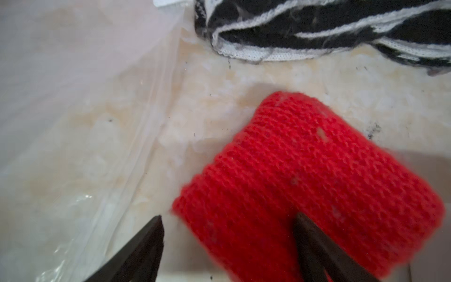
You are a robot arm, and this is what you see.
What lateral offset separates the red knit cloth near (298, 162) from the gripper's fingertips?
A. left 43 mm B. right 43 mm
B.
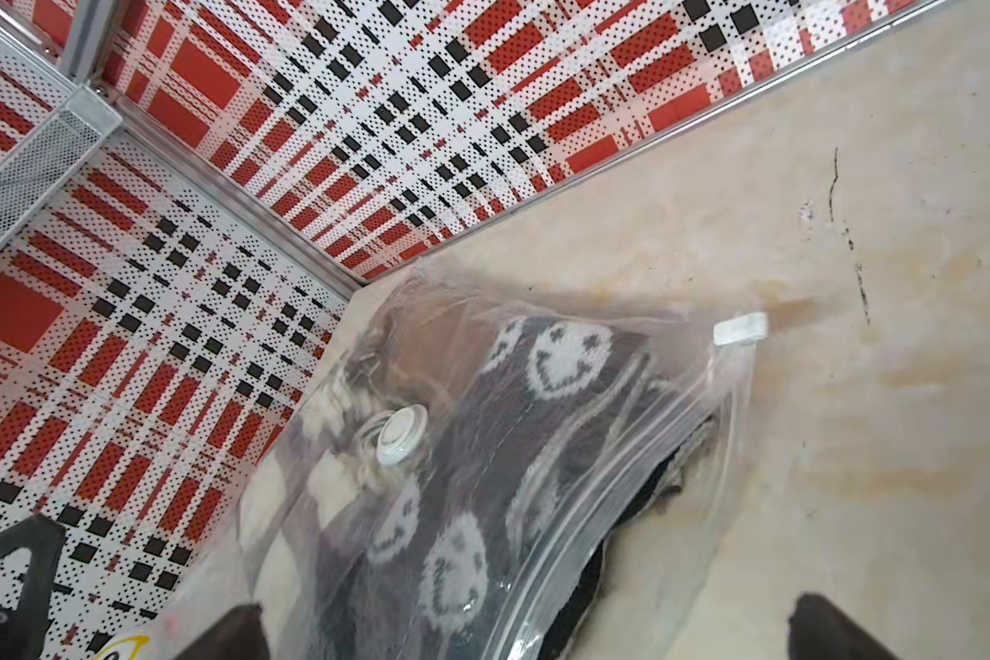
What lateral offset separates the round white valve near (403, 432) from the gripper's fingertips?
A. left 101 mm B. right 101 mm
A.
